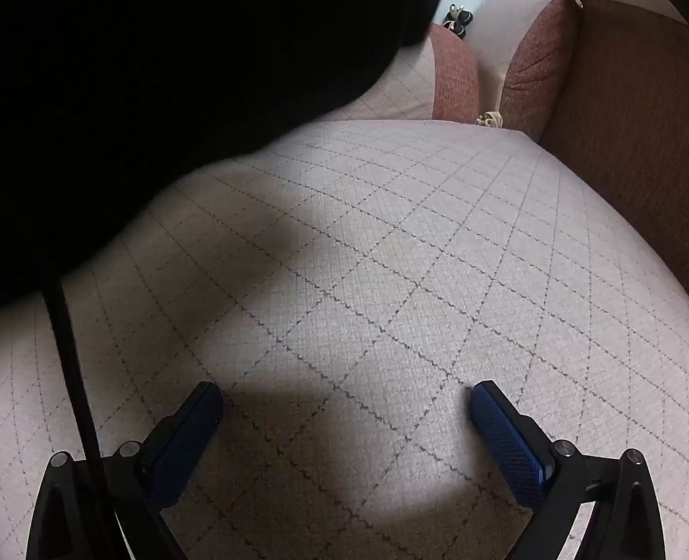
Would you say the quilted sofa seat near (388, 273) sits under 0.08 m away from the camera? Yes or no?
Answer:
No.
Depth reading at the spot at (460, 268)? No need to be exact.
Answer:
0.17 m.
Depth ordering question: the spot at (381, 466) in front of the spot at (322, 304) relative to the camera? Yes or no?
Answer:
Yes.
Would you say the spot at (584, 272) lies more than 0.09 m from where the camera is? Yes or no?
Answer:
Yes.
How far from the camera would you say the spot at (189, 203) is? No need to be exact.
Answer:
0.23 m.
Work out how much farther the spot at (380, 158) lies from the camera than the spot at (382, 446) does. No need to be exact.
Answer:
0.18 m.
